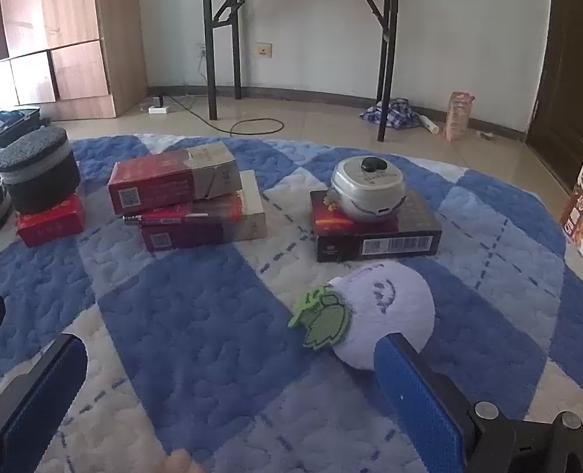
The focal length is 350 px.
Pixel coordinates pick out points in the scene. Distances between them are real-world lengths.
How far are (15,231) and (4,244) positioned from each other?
0.058 feet

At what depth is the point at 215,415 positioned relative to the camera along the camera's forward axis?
0.533 ft

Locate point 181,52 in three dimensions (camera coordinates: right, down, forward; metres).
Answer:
(-0.600, -1.069, 1.738)

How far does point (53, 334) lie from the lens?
18.2 centimetres

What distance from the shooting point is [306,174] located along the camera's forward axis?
31.9 cm

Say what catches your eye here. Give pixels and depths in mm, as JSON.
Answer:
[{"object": "plush toy", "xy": [374, 308], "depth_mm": 185}]

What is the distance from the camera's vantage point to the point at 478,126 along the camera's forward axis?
5.722 ft

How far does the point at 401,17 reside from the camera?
1485 mm

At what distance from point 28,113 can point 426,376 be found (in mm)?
2094

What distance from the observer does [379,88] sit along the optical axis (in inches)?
66.01

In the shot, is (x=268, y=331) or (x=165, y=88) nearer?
(x=268, y=331)

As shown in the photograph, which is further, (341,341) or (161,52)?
(161,52)

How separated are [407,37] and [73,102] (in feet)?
6.037

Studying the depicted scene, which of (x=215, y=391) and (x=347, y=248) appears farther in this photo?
(x=347, y=248)

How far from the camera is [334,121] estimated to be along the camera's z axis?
163.9 cm

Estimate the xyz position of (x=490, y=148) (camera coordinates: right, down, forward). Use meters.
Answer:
(1.056, -0.442, 1.574)

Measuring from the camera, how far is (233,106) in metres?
1.745

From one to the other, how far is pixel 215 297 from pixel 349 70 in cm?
180.5
